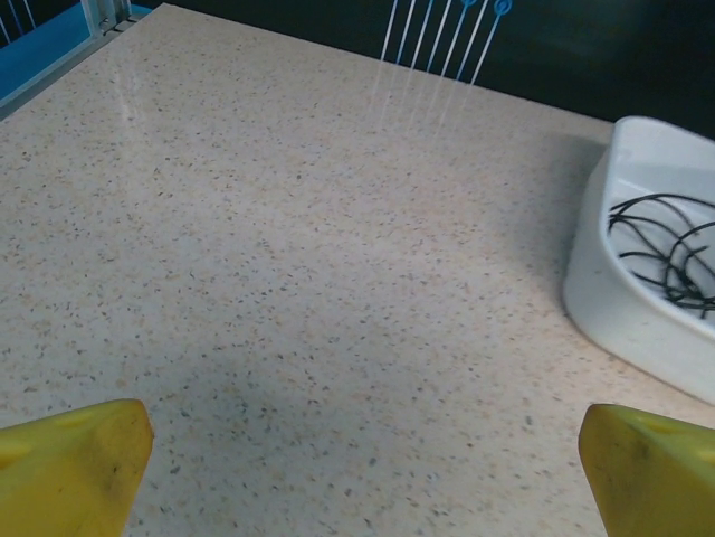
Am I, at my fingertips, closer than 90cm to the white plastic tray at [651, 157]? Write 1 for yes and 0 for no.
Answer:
1
